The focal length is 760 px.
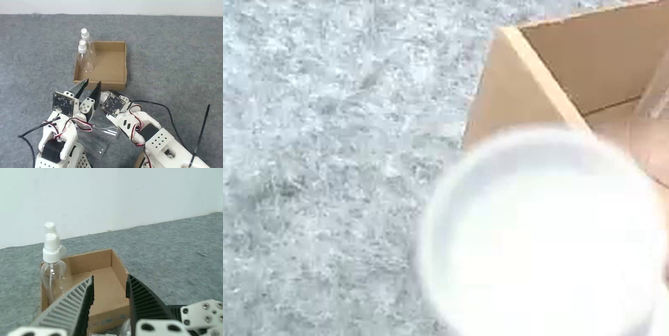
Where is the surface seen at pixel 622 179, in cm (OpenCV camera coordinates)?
(1.7, 0.1, 7.1)

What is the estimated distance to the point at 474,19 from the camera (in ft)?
0.914

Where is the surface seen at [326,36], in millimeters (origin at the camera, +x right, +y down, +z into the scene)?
(-37, -41, 260)

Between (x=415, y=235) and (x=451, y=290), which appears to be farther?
(x=415, y=235)

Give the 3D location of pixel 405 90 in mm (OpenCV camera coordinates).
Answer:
(-12, -24, 252)

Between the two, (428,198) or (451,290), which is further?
(428,198)

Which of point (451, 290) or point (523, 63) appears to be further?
point (523, 63)

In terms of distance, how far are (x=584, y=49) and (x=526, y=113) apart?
0.044 meters

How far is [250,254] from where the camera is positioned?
21.0 centimetres

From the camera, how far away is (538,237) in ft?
0.230

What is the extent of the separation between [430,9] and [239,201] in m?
0.100

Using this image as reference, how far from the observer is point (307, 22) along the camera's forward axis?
10.29 inches

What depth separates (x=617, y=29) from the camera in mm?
237

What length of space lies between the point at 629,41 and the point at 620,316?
0.190 m

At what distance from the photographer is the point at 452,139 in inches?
9.56

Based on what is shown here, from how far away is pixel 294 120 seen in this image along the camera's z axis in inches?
9.35

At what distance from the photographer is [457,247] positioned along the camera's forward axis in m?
0.071

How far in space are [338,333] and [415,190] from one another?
0.050 metres

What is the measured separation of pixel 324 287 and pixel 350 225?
20 millimetres

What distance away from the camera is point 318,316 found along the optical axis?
0.202m

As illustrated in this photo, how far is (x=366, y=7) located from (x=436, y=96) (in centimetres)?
4.1
